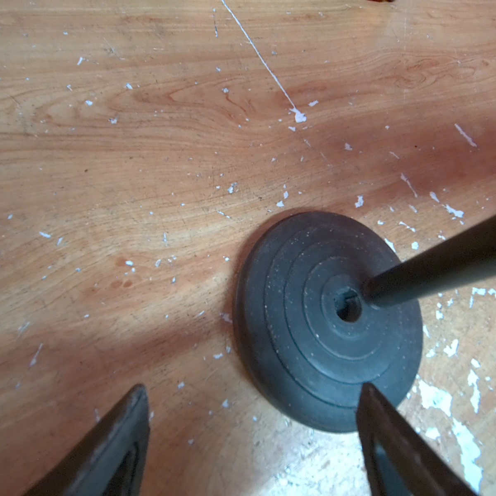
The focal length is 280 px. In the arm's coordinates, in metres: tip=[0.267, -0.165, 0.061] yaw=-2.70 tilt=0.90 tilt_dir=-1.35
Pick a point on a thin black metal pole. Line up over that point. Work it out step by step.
Thin black metal pole: pixel (450, 264)
Going straight down, the gripper lands at: (226, 388)
Error right in the image ≈ 0.054 m
Error up in the image ≈ 0.037 m
Image right, in the arm's axes = (cos(yaw), sin(yaw)) = (cos(-2.70), sin(-2.70)) = (-0.904, -0.427)
Image up, in the arm's axes = (-sin(yaw), cos(yaw)) = (0.427, -0.904)
Move = error right * image right + error up * image up = 0.054 * (-0.904, -0.427) + 0.037 * (0.427, -0.904) = (-0.033, -0.057) m
Goal = tip + move = (0.267, -0.165) + (-0.033, -0.057) = (0.234, -0.222) m
Length of the move = sqrt((-0.033)^2 + (-0.057)^2) = 0.066 m
Already lined up (within 0.02 m)? 0.066 >= 0.02, so no
